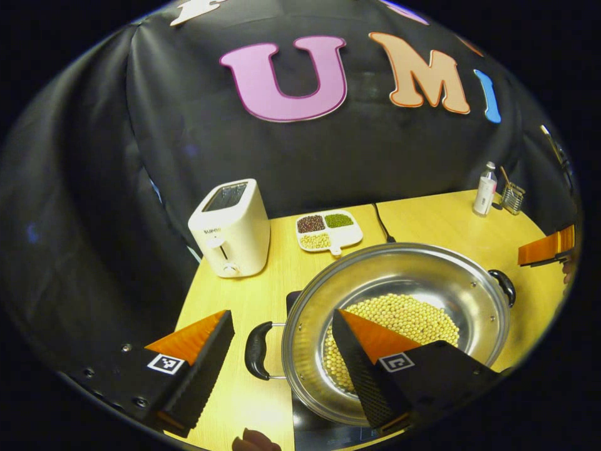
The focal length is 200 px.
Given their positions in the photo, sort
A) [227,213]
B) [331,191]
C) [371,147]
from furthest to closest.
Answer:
[331,191]
[371,147]
[227,213]

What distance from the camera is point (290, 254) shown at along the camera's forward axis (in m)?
0.45

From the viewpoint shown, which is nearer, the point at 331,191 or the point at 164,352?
the point at 164,352

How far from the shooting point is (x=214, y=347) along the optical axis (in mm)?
84

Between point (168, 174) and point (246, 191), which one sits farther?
point (168, 174)

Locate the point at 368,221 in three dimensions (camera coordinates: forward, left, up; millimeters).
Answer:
(523, -186, 13)

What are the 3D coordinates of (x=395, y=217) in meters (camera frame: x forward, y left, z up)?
(0.525, -0.274, 0.028)

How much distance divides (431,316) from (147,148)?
0.79m

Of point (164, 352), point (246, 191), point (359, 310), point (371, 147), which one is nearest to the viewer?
point (164, 352)

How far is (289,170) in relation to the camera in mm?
534

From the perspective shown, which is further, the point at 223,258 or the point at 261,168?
the point at 261,168

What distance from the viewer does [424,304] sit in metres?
0.23

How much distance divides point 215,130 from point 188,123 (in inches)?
3.45

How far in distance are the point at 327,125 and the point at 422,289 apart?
1.502 ft

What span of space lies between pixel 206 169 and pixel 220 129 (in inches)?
5.49

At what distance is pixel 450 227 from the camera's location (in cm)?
44.0

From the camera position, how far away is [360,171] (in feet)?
1.77

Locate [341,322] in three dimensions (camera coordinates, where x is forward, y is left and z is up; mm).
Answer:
(123, -30, -76)

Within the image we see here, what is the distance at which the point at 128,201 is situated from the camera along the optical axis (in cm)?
41.1

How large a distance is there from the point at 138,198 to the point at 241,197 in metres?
0.36

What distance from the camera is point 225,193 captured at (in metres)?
0.45

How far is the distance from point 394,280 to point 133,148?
731 millimetres

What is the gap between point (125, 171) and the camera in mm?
386
